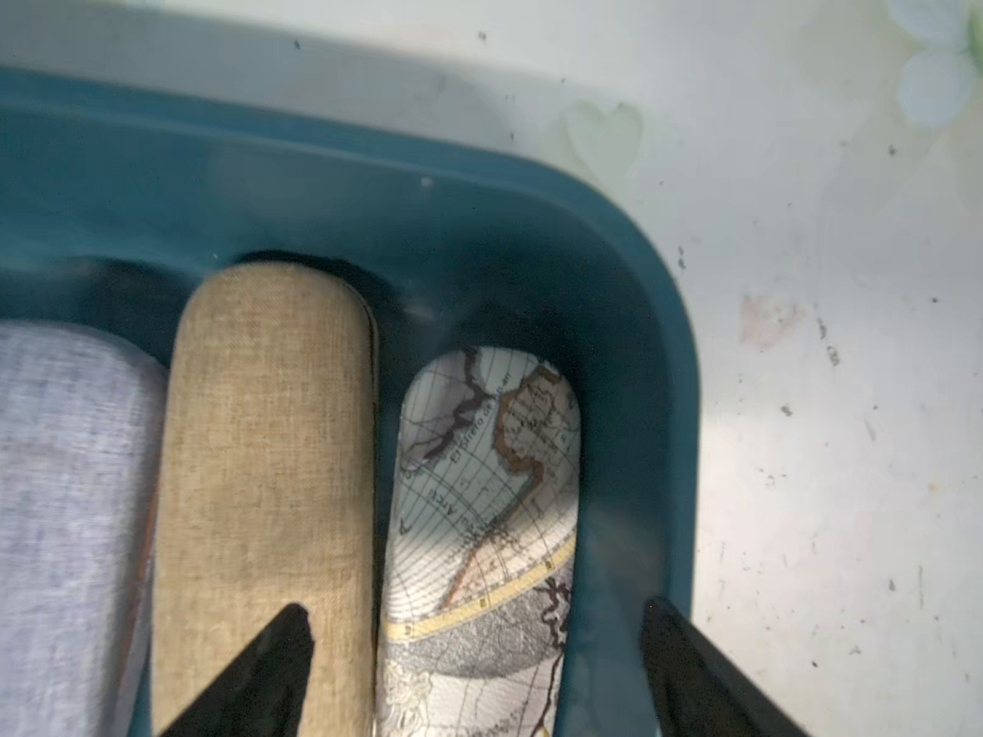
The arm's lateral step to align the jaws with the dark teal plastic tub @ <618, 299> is 42 millimeters right.
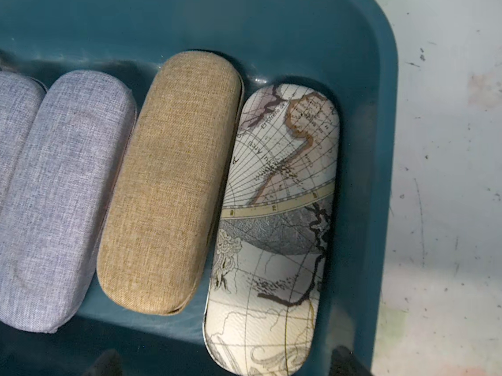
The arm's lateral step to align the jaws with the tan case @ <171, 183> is 27 millimeters left.
